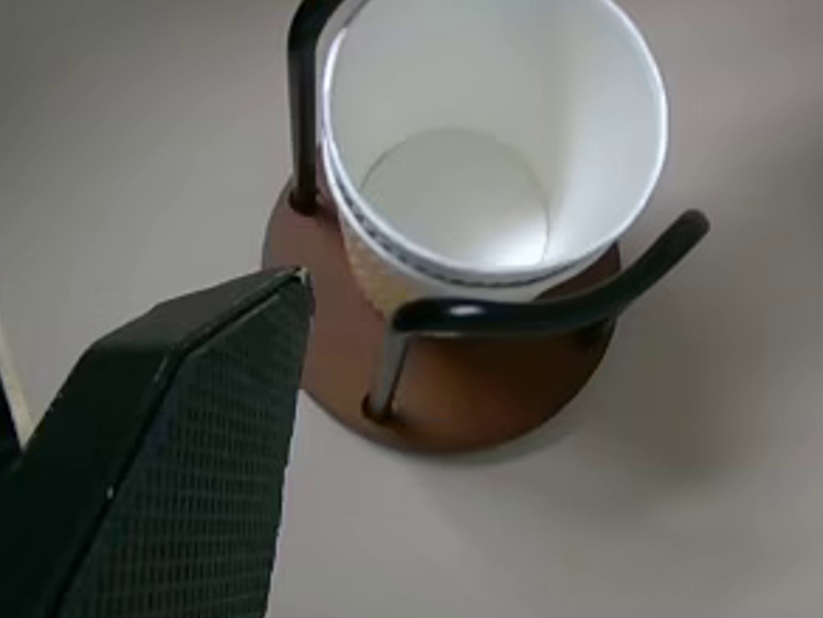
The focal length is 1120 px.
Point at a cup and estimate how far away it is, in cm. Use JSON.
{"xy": [494, 103], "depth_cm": 29.5}
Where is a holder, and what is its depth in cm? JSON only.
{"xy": [452, 376], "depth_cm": 32.0}
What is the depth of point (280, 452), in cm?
9.4
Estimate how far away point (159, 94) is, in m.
0.335
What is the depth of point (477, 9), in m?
0.264
